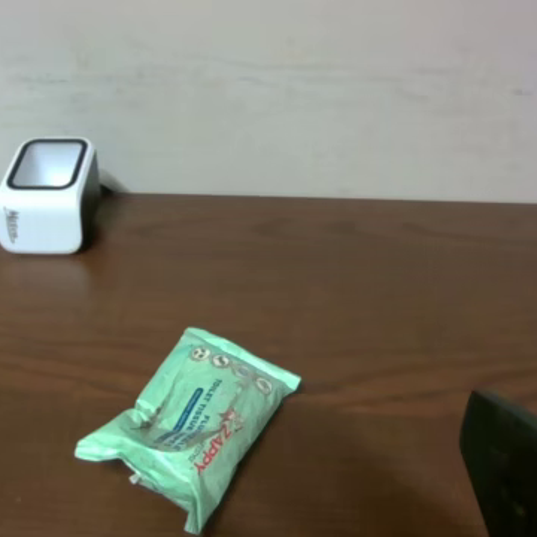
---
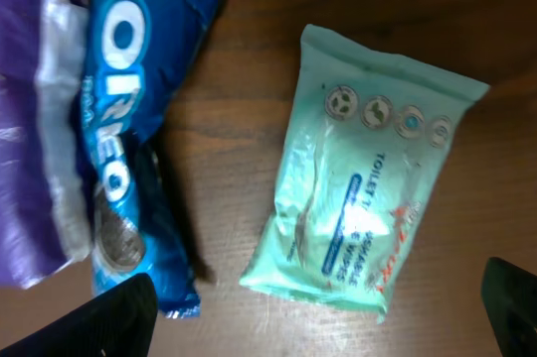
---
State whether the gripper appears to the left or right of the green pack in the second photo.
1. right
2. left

2. left

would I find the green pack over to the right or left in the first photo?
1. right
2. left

2. left

